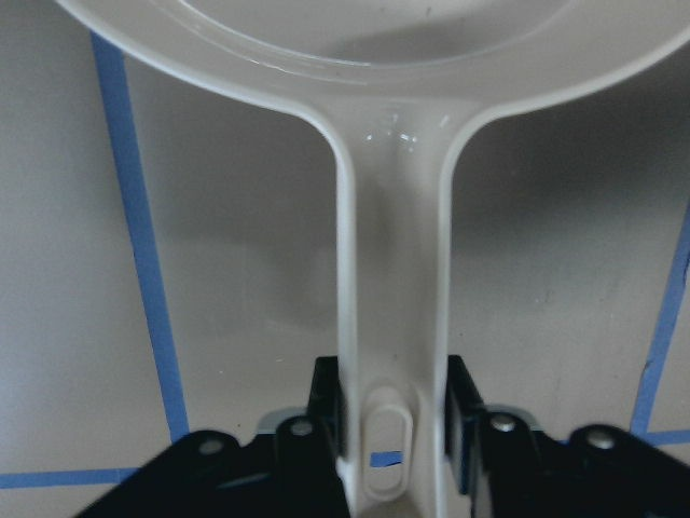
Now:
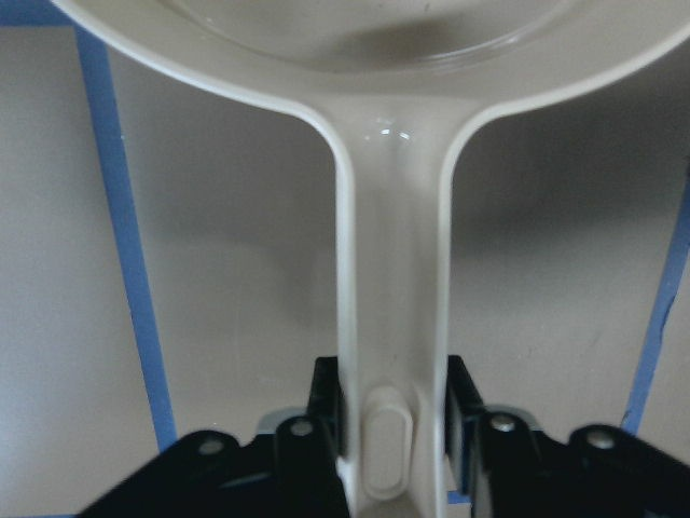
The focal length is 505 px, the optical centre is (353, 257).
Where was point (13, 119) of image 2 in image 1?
[9, 40]
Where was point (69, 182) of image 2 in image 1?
[68, 110]
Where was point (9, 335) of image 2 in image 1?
[7, 276]
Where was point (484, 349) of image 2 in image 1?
[500, 292]
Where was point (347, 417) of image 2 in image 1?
moved
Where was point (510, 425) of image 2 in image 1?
on the gripper
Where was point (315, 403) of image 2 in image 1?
on the gripper
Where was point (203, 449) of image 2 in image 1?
on the gripper
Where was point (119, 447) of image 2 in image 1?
[122, 398]
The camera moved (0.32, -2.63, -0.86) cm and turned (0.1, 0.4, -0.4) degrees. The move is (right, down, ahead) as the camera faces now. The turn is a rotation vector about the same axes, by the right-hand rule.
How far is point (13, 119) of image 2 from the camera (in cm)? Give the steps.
Match in image 1: (9, 40)
Lens distortion: small
With the camera's turn undone = (9, 40) rotated by (-0.1, -0.4, 0.4) degrees = (6, 38)
Shift in y = 38 - 119 = -81 px
Pixels from centre = 38 - 257 = -219 px
Depth = (focal length × move down - pixels from centre × move ahead) / shift = (505 × (-2.63) - (-219) × (-0.86)) / (-81) = (-1328.15 - 188.34) / (-81) = -1516.49 / (-81) = 18.7 cm
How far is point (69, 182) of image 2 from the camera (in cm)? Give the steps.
Match in image 1: (68, 110)
Lens distortion: small
With the camera's turn undone = (68, 110) rotated by (-0.1, -0.4, 0.4) degrees = (65, 108)
Shift in y = 108 - 182 = -74 px
Pixels from centre = 108 - 257 = -149 px
Depth = (focal length × move down - pixels from centre × move ahead) / shift = (505 × (-2.63) - (-149) × (-0.86)) / (-74) = (-1328.15 - 128.14) / (-74) = -1456.29 / (-74) = 19.7 cm
